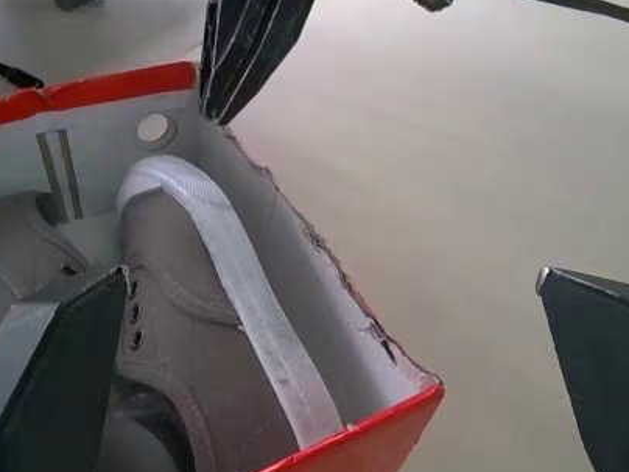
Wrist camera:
(1) camera to the spot at pixel (427, 407) distance pls
A) 0.186 m
B) 0.076 m
C) 0.119 m
Solution: A)
(2) camera to the box seen at (329, 281) distance pls
A) 0.102 m
B) 0.216 m
Solution: B)
(3) camera to the spot at pixel (422, 207) distance pls
A) 0.085 m
B) 0.347 m
C) 0.701 m
D) 0.172 m
Solution: B)
(4) camera to the spot at pixel (214, 253) distance pls
A) 0.227 m
B) 0.140 m
Solution: A)
(5) camera to the spot at pixel (371, 119) distance pls
A) 0.183 m
B) 0.393 m
Solution: B)
(6) camera to the spot at pixel (491, 256) distance pls
A) 0.573 m
B) 0.330 m
Solution: B)
(7) Distance between the box seen at (329, 281) and the spot at pixel (626, 299) please
A) 0.140 m
B) 0.372 m
C) 0.228 m
D) 0.086 m
Solution: A)
(8) Camera distance of the spot at pixel (7, 173)?
A) 0.572 m
B) 0.262 m
Solution: B)
